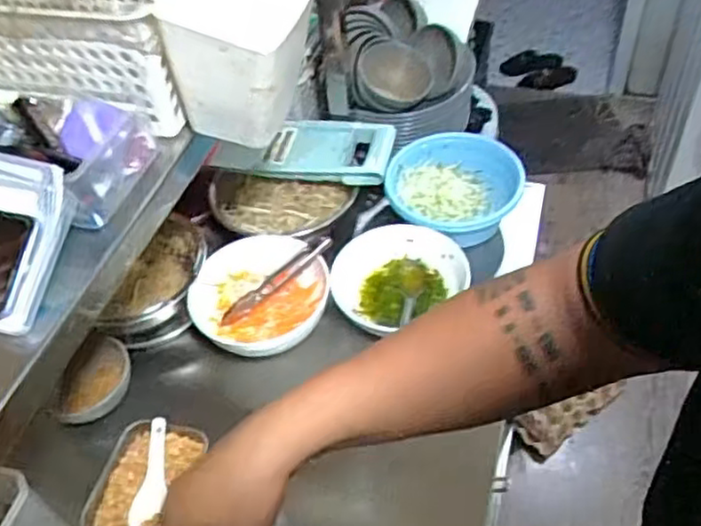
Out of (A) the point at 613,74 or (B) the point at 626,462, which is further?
(A) the point at 613,74

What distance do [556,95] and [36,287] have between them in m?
2.287

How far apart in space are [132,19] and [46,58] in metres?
0.107

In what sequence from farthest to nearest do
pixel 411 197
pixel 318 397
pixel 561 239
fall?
pixel 561 239 > pixel 411 197 > pixel 318 397

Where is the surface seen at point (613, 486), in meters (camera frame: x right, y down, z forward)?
(0.595, 0.505, 1.558)

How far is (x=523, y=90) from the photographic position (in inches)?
99.38

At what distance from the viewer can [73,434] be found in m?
0.881

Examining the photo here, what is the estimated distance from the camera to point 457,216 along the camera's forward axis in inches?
39.24

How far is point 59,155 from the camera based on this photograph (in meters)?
0.538

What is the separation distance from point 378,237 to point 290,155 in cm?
20.0

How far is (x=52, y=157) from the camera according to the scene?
1.759 feet

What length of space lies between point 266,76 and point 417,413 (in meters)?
0.276

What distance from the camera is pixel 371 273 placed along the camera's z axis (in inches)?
37.52

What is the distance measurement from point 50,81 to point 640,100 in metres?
2.125

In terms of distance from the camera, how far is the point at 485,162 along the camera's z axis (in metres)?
1.053

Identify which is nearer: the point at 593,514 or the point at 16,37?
the point at 16,37

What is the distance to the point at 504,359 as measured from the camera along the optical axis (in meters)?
0.460

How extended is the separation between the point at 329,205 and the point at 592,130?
1.568m

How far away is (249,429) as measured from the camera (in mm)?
483

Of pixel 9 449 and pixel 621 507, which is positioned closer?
pixel 9 449

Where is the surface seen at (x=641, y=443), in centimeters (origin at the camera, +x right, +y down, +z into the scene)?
(66.5, 41.4, 157.4)

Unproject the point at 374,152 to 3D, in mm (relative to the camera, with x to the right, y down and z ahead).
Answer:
(35, -163, 1016)

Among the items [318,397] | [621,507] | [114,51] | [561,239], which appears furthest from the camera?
[561,239]
